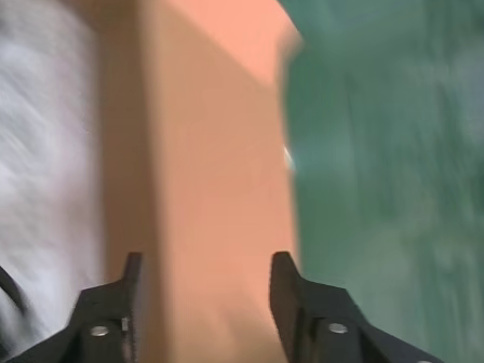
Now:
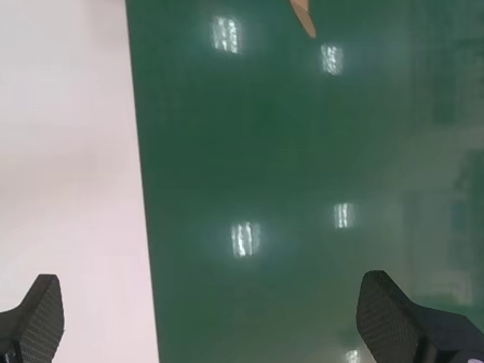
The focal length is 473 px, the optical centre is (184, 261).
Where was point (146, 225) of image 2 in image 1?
out of view
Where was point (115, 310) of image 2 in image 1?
out of view
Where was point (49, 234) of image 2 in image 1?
out of view
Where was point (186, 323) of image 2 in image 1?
out of view
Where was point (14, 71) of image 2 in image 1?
out of view
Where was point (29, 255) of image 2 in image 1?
out of view
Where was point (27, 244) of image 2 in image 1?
out of view
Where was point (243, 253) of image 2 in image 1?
out of view
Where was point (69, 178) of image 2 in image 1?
out of view
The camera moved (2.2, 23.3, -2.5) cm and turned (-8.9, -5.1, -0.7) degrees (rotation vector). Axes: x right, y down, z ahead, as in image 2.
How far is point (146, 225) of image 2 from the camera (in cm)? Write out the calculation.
In image 1: out of view, so can't triangulate
Depth ≈ 35.2 cm
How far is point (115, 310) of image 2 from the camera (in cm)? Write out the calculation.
In image 1: out of view, so can't triangulate
Depth ≈ 33.4 cm
